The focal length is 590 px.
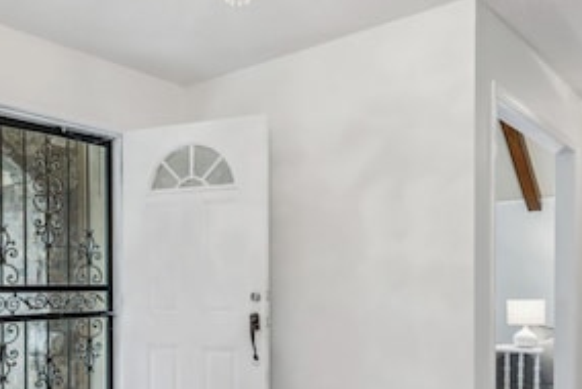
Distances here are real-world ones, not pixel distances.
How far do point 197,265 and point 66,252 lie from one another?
816 mm

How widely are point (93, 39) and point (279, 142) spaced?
122cm

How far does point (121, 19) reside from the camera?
124 inches

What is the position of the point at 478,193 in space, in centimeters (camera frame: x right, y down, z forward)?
(88, 2, 296)

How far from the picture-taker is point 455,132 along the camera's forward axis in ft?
9.88

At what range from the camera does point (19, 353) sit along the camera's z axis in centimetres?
311

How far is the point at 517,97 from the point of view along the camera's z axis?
3.48 metres

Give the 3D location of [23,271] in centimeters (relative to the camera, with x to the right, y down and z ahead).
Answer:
(-153, 44, 318)

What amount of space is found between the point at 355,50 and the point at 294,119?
52 cm

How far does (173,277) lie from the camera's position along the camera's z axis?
3.44 m

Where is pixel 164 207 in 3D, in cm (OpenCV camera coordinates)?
(-78, 9, 352)

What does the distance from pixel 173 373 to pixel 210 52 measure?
1.93m

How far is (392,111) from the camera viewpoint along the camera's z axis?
3239 mm

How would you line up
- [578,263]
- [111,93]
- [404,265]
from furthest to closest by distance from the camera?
[578,263], [111,93], [404,265]

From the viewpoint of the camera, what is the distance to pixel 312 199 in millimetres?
3474

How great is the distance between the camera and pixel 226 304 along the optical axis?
331 cm

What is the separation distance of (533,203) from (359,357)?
335cm

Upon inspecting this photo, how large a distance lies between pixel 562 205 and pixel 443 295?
2.02m

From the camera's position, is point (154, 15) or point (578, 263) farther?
point (578, 263)

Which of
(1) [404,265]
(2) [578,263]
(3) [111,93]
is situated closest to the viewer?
(1) [404,265]

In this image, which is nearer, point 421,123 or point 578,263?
point 421,123

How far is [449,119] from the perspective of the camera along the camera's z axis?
3036mm
